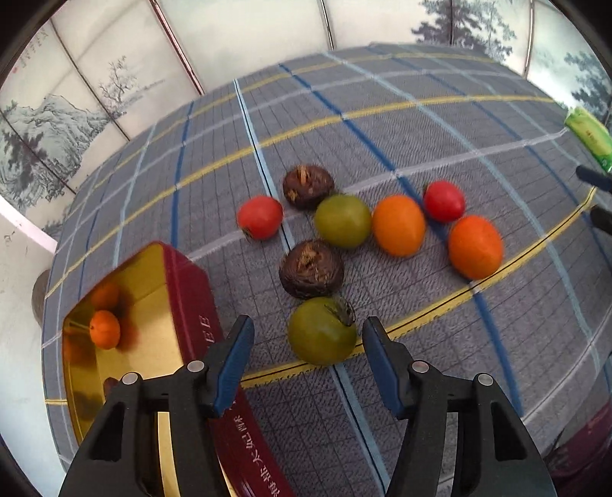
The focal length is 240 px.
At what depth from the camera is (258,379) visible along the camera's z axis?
0.133 metres

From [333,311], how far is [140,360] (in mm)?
174

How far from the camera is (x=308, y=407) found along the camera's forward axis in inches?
4.70

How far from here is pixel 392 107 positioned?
0.745ft

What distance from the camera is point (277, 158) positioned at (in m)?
0.218

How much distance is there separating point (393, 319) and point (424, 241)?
0.194 ft

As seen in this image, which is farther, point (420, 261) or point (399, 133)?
point (399, 133)

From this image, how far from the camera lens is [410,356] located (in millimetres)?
77

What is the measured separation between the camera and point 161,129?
1.174 feet

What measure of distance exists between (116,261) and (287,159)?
0.760ft

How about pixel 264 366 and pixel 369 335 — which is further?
pixel 264 366

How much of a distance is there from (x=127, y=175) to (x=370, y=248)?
0.412 metres

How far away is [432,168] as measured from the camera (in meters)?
0.176

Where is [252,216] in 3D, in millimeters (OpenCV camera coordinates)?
(-38, -29, 157)

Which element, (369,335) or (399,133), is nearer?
(369,335)

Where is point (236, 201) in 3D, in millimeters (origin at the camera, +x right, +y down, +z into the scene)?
(-64, -52, 203)

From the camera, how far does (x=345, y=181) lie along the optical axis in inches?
7.33

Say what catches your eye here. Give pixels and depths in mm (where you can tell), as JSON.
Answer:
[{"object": "red tin", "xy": [199, 306], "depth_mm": 141}, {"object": "checked tablecloth", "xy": [440, 126], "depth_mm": 200}, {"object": "dark brown fruit", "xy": [311, 268], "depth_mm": 132}, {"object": "orange fruit", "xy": [104, 329]}]
